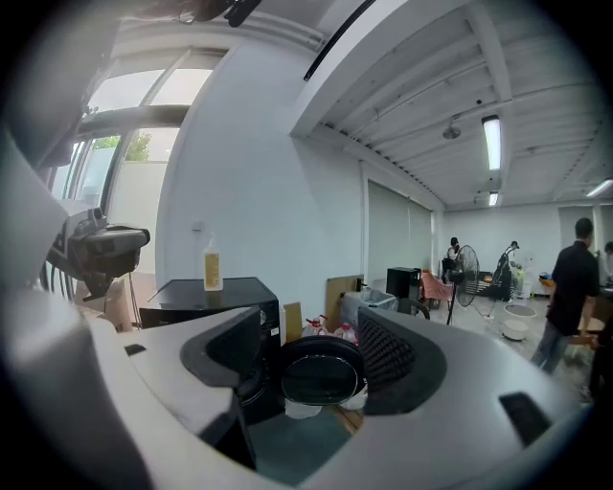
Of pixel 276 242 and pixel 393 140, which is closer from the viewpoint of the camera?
pixel 276 242

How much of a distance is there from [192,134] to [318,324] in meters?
2.252

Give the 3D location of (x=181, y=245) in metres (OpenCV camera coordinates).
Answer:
(-1.138, 0.048, 1.037)

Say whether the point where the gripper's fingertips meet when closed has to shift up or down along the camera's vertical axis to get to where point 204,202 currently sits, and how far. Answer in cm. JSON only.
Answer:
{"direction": "up", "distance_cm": 39.8}

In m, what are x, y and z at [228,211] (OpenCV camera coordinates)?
(-0.765, -0.263, 1.242)

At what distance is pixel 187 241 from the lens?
106.2 centimetres

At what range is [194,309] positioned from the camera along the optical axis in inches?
17.61

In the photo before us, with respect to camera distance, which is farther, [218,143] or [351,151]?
[351,151]

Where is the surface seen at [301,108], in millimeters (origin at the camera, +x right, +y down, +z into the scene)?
(-96, -1406, 1235)

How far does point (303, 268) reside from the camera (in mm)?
1590

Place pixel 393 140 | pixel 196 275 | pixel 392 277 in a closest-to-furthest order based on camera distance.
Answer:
pixel 196 275
pixel 393 140
pixel 392 277

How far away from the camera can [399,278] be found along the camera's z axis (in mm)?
2043

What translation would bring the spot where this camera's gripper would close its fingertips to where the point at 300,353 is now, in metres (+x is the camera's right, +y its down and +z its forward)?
(-0.037, 0.451, 0.440)

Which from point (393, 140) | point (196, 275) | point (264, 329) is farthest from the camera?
point (393, 140)

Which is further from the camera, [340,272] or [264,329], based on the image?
[340,272]

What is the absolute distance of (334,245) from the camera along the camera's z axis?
5.914ft

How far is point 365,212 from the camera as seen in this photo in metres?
2.050

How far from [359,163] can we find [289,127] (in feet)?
3.909

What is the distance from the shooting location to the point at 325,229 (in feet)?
5.698

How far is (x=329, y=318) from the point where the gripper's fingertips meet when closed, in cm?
192.3

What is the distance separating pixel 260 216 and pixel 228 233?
34.0 cm

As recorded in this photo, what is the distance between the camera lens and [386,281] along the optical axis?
2232 millimetres

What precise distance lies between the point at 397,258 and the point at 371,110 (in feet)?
8.313

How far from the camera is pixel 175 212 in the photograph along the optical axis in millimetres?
1011

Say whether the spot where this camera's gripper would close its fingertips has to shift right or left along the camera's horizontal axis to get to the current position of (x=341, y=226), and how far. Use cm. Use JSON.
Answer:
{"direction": "right", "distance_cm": 41.5}

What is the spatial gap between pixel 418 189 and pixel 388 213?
1.275 meters

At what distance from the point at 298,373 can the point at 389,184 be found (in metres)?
2.944
